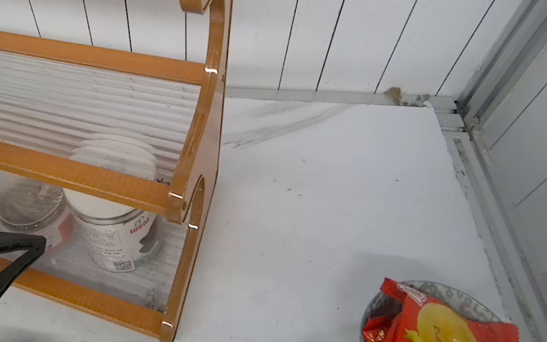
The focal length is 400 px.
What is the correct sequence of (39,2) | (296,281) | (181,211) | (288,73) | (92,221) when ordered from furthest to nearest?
(288,73) → (39,2) → (296,281) → (92,221) → (181,211)

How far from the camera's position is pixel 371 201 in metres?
0.500

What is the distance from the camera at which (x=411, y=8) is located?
0.528 meters

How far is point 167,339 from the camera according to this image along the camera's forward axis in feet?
1.144

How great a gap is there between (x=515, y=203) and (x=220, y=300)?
0.375 m

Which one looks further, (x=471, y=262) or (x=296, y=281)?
(x=471, y=262)

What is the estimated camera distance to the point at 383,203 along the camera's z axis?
1.645 feet

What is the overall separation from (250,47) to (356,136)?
17.1cm

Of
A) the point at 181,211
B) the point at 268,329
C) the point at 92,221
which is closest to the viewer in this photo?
the point at 181,211

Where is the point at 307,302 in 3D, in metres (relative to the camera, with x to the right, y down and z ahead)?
(0.026, 0.117, 0.419)

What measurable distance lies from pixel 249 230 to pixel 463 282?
0.671 feet

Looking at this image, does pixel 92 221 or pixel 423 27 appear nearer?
pixel 92 221

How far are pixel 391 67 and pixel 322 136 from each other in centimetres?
13.3

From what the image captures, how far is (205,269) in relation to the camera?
41.6cm

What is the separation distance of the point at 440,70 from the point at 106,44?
44.6 centimetres

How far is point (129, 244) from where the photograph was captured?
0.335m

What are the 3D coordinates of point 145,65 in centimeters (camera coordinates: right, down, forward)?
(-11.6, -9.1, 34.6)

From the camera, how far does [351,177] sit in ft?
1.688

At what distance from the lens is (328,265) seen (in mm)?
445

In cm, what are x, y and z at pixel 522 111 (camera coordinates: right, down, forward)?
(27.4, -6.7, 57.5)

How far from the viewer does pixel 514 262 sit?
513 millimetres

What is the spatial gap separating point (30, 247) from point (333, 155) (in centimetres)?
36.7

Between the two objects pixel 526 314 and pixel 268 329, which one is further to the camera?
pixel 526 314
